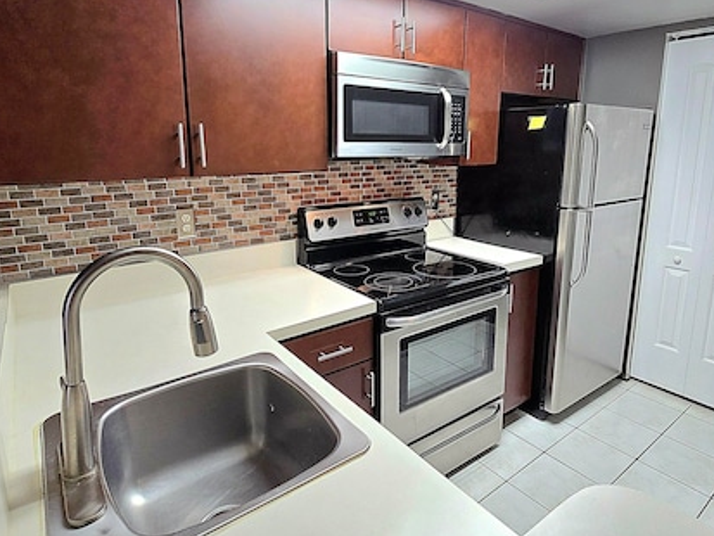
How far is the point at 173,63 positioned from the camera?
149 centimetres

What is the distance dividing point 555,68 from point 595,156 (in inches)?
32.0

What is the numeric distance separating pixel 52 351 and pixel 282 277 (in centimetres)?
85

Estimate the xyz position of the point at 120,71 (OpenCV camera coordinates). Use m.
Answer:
(-0.76, -0.64, 1.42)

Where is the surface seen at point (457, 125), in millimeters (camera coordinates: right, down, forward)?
(506, -722, 2131)

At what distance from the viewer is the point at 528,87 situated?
2.51 m

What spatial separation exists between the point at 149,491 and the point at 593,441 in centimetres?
218

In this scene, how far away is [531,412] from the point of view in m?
2.63

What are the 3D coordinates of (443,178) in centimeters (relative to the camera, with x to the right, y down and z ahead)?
(54, -56, 267)

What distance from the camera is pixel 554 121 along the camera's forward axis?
2.19 meters

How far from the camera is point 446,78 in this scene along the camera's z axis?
2.06 m

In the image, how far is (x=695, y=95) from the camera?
2386 mm

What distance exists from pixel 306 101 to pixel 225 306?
87cm

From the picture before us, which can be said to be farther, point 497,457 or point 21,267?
point 497,457

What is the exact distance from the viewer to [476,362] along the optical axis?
7.06 feet

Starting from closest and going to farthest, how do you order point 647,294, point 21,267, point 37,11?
point 37,11 < point 21,267 < point 647,294

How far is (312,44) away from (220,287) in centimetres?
105

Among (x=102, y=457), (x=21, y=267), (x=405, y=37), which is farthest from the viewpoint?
(x=405, y=37)

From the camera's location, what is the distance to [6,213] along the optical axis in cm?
150

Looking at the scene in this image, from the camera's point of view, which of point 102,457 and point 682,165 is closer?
point 102,457

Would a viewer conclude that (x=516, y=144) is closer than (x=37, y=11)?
No

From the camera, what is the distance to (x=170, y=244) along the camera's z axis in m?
1.81

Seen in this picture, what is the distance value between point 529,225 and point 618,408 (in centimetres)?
127
